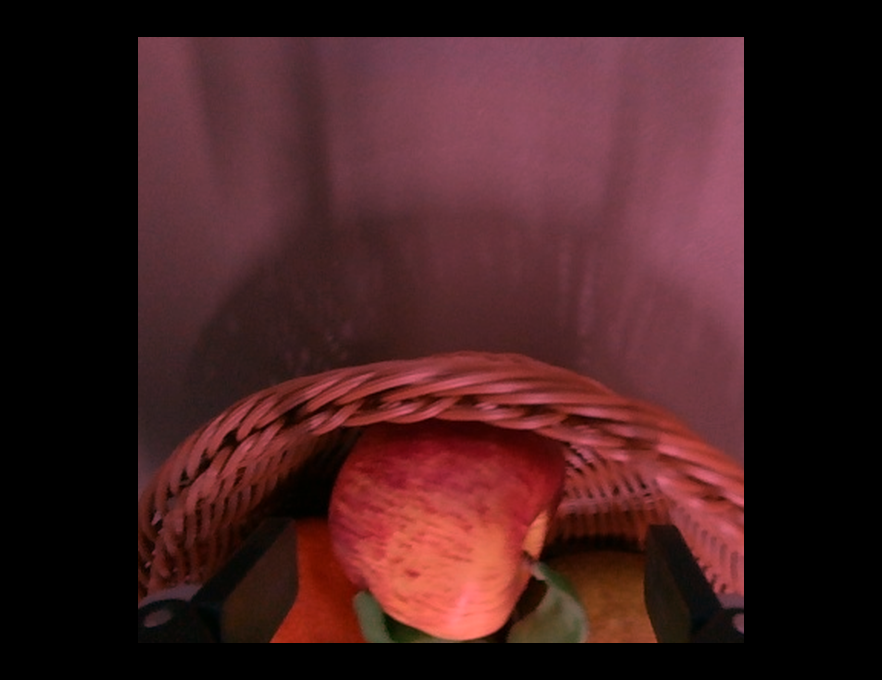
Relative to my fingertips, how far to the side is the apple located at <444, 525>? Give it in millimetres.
left: 7

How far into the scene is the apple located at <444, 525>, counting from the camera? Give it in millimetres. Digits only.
159

